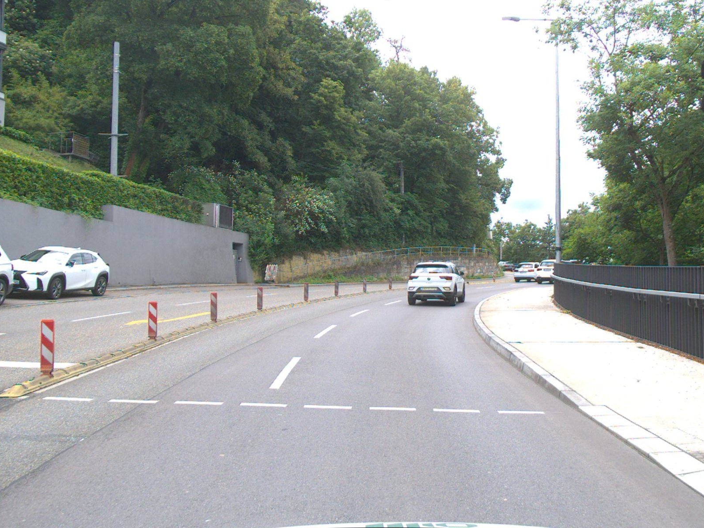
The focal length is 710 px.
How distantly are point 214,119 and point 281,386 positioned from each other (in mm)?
32844

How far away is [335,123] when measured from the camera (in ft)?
187

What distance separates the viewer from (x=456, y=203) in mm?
66484

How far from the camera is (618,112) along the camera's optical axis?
813 inches

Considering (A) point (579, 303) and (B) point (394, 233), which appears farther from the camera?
(B) point (394, 233)

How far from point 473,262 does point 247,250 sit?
104 ft

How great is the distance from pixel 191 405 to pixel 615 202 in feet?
61.9

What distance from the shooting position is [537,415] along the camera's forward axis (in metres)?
7.34

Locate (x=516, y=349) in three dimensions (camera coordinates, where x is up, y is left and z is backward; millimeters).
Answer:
(-1372, -2779, -11865)

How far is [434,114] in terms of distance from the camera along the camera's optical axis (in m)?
59.7

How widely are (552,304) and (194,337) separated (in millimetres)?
12916

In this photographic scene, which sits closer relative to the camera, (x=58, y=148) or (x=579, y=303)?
(x=579, y=303)

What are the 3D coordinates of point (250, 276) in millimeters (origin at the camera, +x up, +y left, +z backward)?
(-703, 5806, -41127)

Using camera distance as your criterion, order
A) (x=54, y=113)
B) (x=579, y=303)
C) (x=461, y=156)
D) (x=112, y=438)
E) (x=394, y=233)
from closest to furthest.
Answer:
(x=112, y=438) < (x=579, y=303) < (x=54, y=113) < (x=394, y=233) < (x=461, y=156)

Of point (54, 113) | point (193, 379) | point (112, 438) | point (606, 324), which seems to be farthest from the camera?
point (54, 113)

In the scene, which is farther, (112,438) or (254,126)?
(254,126)

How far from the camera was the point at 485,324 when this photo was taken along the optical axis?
16607 mm

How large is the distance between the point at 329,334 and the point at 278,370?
526 cm

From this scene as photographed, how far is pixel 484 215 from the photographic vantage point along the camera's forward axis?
2851 inches

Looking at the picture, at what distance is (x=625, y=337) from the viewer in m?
13.2

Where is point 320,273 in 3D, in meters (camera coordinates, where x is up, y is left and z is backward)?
(-0.57, 2.04, -46.42)

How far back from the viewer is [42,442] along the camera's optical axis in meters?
6.07

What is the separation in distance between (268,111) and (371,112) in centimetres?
1176
